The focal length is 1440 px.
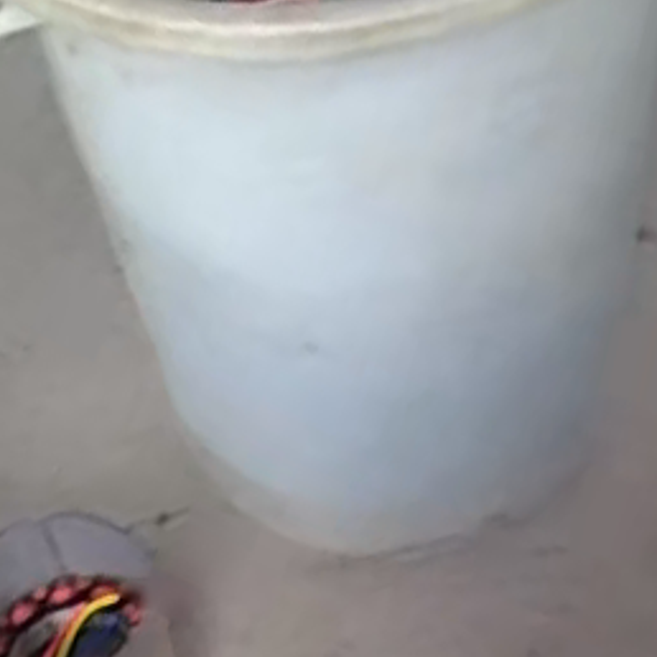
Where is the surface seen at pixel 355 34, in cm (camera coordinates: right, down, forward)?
(1.2, -13.1, 63.7)

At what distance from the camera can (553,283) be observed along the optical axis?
873mm

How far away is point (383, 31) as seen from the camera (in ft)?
2.078

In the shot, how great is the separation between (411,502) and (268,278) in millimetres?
249

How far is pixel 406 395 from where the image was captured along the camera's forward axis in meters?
0.870

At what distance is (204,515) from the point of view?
1.012m

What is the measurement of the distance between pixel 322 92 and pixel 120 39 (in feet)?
0.315

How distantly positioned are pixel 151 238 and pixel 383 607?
1.072ft

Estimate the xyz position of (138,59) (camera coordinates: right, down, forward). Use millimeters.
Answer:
(-91, -129, 686)

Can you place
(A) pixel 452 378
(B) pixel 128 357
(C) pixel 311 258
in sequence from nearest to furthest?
(C) pixel 311 258
(A) pixel 452 378
(B) pixel 128 357

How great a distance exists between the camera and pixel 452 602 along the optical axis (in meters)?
0.984

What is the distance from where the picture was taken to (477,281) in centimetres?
80.2

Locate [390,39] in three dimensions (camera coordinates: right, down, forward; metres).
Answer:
(0.028, -0.128, 0.635)

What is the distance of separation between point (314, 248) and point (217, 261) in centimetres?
6.6

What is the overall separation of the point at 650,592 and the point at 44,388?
509mm

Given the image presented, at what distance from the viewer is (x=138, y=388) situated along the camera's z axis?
1180 mm

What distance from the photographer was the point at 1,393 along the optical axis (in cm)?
117.5

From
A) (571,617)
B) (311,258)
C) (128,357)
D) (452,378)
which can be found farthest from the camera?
(128,357)

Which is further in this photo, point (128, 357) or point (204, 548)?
point (128, 357)

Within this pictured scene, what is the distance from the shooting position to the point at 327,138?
683mm

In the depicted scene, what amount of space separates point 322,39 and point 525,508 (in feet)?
1.458

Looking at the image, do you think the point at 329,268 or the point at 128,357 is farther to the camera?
the point at 128,357
